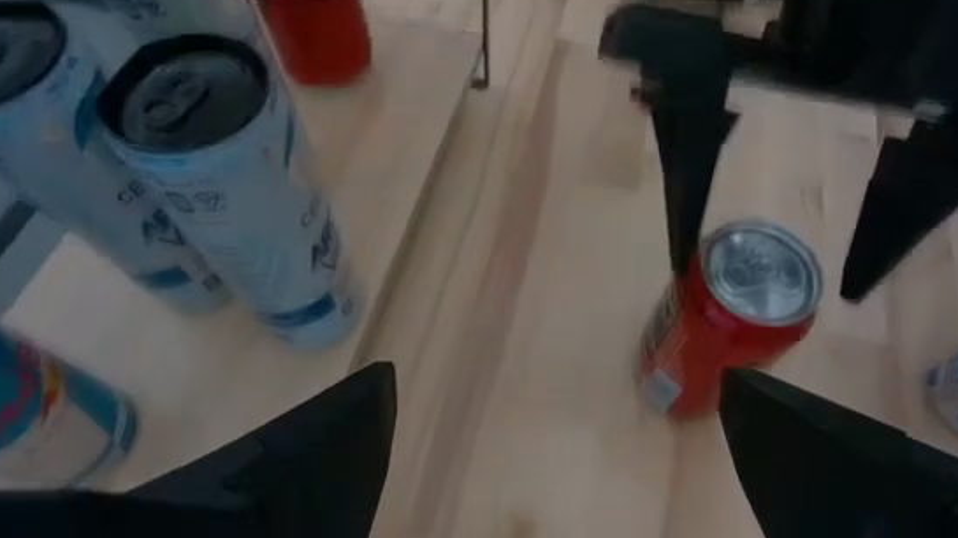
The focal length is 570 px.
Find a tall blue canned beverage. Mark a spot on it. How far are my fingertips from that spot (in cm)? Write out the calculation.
Where the fingertips would meet: pixel (574, 397), depth ≈ 11.0 cm
Tall blue canned beverage: pixel (195, 109), depth ≈ 18.2 cm
Forward = object depth - fingertip depth = 18.2 - 11.0 = 7.2 cm
Right of the fingertips ≈ -11.5 cm
Down from the fingertips ≈ -8.0 cm
Total distance = sqrt(forward^2 + right^2 + down^2) = sqrt(7.2^2 + (-11.5)^2 + (-8.0)^2) = 15.8 cm
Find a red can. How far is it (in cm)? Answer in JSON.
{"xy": [313, 13], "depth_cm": 34.8}
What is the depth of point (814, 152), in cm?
45.1
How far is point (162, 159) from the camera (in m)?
0.175
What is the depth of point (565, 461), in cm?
32.8
